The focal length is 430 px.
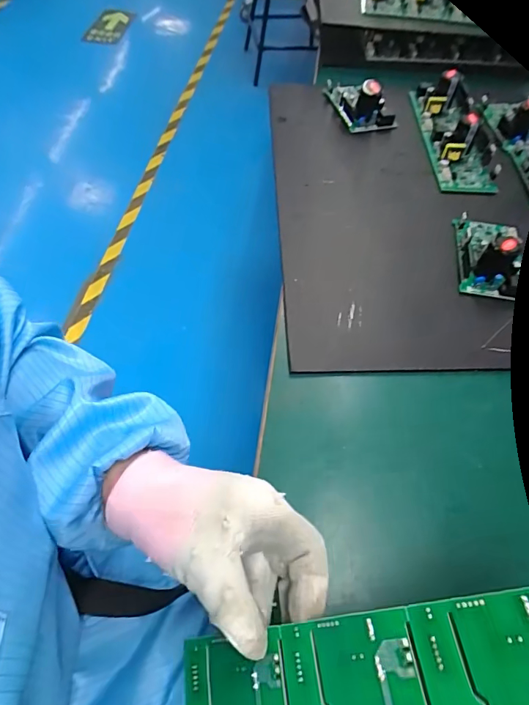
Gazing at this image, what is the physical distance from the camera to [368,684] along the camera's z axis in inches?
7.74

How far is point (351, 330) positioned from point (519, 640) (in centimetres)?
27.5

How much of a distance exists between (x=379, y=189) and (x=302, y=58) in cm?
182.7

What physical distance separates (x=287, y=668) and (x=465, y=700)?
0.278ft

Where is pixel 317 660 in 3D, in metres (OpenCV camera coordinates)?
(0.026, 0.154, 0.212)

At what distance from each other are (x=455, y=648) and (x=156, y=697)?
0.28 metres

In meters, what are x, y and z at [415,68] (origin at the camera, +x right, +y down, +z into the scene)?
(0.246, -0.461, 0.691)

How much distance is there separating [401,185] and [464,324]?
0.695 ft

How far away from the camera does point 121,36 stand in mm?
1878

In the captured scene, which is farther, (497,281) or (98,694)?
(497,281)

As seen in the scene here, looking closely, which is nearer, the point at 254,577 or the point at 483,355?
the point at 254,577

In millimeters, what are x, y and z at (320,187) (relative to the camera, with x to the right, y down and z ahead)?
(69, -204, 525)

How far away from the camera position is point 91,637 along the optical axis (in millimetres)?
316

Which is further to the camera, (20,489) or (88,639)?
(88,639)

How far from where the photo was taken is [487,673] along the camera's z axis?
17.7cm

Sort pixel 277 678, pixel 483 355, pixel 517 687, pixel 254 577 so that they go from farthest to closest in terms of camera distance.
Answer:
pixel 483 355, pixel 254 577, pixel 277 678, pixel 517 687

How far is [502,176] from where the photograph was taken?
0.53 m

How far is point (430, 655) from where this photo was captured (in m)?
0.19

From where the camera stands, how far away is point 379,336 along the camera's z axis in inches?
16.03

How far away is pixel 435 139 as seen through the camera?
0.56m

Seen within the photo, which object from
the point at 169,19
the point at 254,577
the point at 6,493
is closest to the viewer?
the point at 6,493

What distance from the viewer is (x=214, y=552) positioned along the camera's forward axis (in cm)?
22.8

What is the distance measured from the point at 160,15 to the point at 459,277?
2670 millimetres
